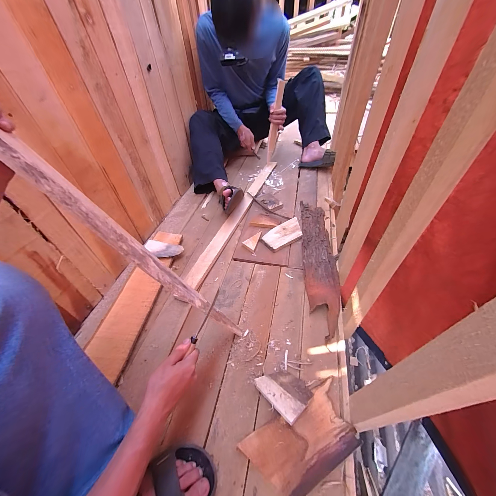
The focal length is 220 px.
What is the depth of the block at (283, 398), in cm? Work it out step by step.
Edges: (255, 378), (296, 419)
True span ~ 12.8 cm
Span in the image = sqrt((296 - 255)**2 + (419 - 378)**2) = 58 px
Distance = focal length * true span / span in the image = 220 * 12.8 / 58 = 48.6 cm
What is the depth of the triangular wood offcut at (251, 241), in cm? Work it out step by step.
Edges: (242, 245), (261, 233)
True span ~ 8.4 cm
Span in the image = sqrt((261 - 242)**2 + (245 - 233)**2) = 22 px
Distance = focal length * true span / span in the image = 220 * 8.4 / 22 = 84.0 cm
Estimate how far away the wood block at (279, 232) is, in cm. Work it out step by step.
Edges: (265, 245), (300, 225)
True span ~ 15.1 cm
Span in the image = sqrt((300 - 265)**2 + (245 - 225)**2) = 40 px
Distance = focal length * true span / span in the image = 220 * 15.1 / 40 = 83.0 cm
